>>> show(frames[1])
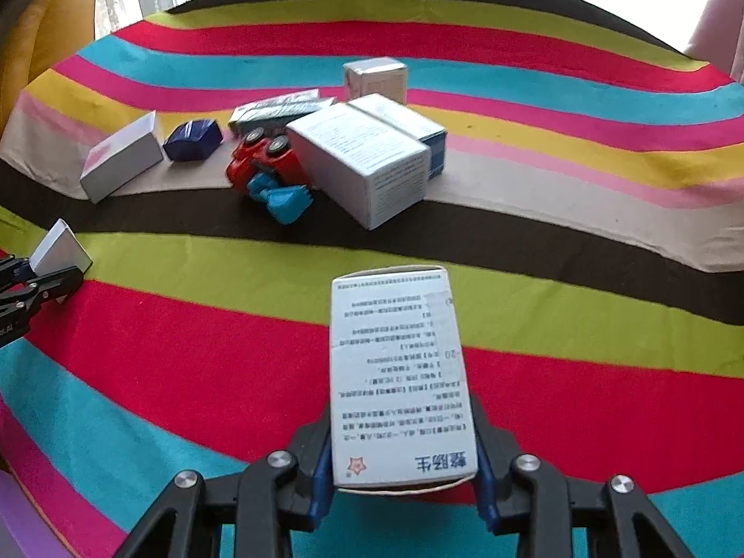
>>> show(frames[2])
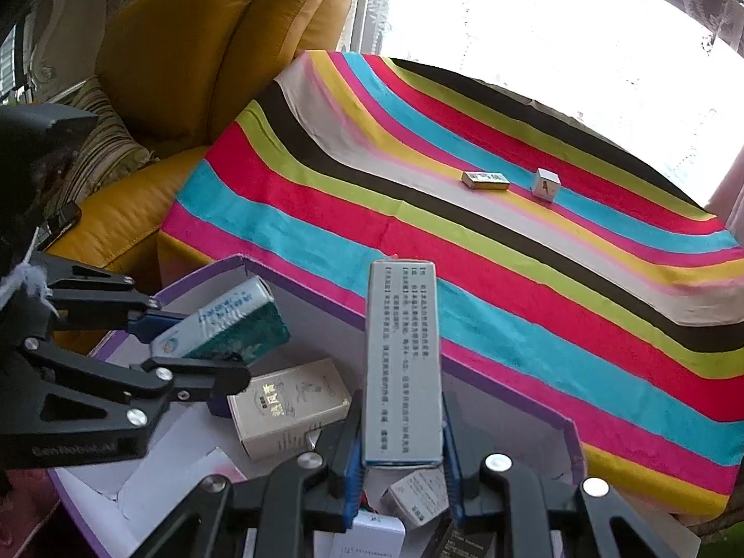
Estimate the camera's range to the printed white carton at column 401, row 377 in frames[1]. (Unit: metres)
Around 0.092m.
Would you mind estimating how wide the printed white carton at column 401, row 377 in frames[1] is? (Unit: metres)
Around 0.040m.
